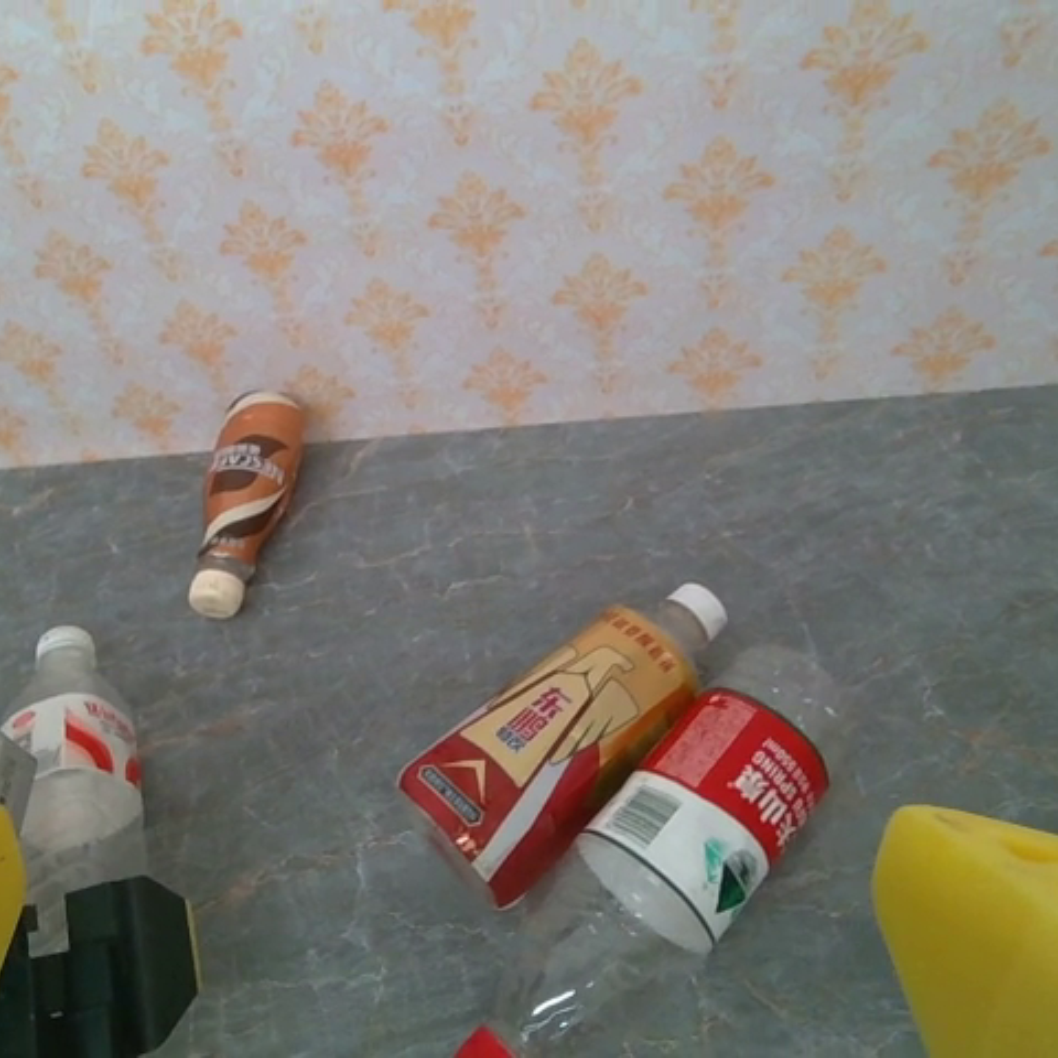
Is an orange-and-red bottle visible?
yes

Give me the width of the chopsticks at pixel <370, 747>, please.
I can't find the chopsticks in this picture.

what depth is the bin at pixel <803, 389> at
I can't find the bin in this picture.

